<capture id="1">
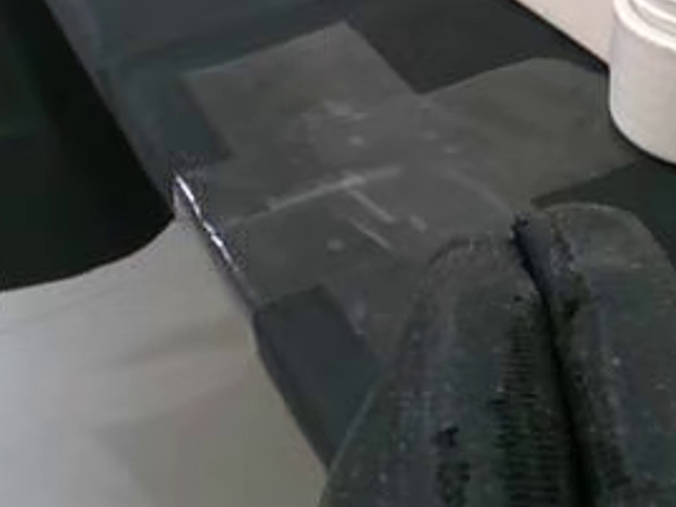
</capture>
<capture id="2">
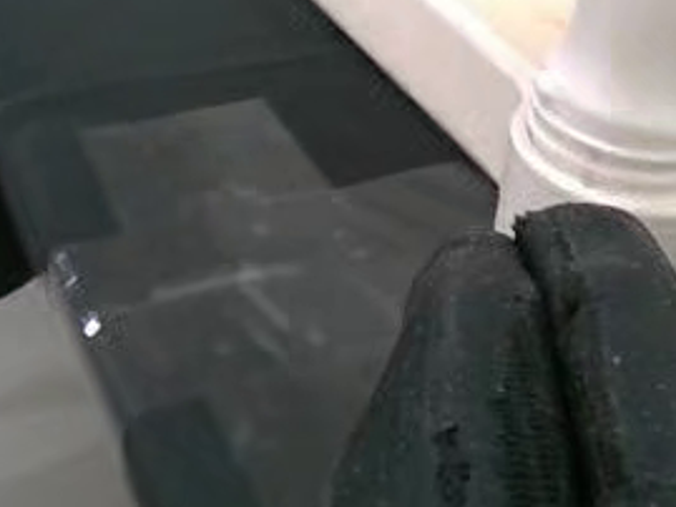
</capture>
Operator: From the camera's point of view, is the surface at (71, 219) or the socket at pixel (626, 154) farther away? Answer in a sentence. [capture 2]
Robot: The surface at (71, 219) is more distant.
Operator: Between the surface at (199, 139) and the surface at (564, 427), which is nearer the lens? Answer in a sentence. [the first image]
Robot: The surface at (564, 427) is closer.
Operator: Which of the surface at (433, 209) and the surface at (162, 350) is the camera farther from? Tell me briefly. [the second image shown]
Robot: The surface at (433, 209).
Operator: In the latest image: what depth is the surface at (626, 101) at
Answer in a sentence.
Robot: That's 20.6 cm.
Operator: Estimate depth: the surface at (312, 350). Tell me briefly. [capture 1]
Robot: 22.1 cm or so.
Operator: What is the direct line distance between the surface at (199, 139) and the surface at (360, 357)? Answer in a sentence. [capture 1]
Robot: My estimate is 9.4 cm.
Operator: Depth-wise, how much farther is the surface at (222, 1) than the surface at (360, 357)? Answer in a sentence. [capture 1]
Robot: That's about 11.8 cm.
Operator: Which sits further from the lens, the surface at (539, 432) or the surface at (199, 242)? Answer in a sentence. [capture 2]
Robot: That would be the surface at (199, 242).
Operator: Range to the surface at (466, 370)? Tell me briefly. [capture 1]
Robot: 7.0 cm from the camera.
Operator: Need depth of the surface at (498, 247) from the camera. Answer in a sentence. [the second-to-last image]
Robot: It's roughly 8.8 cm from the lens.
